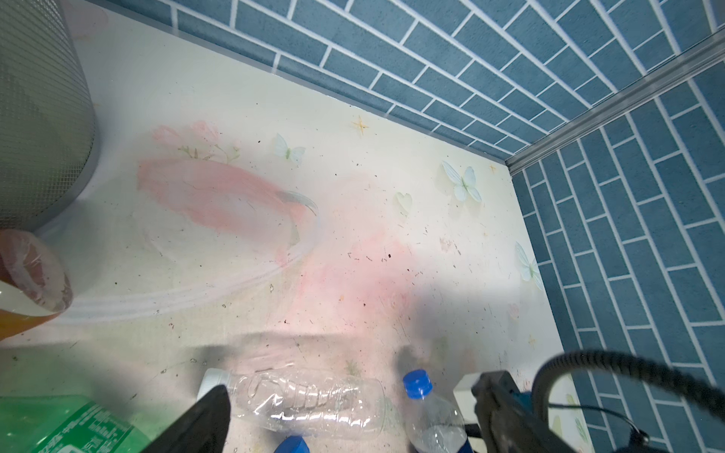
[request] After a vertical cut through the gripper's center, which piece, right or left, should I keep to hold on to the white cap located at (217, 376)?
[reply] left
[request] Starting above the blue cap located at (416, 381), does the gripper need to move right in the image to reach the white cap located at (217, 376)?
[reply] no
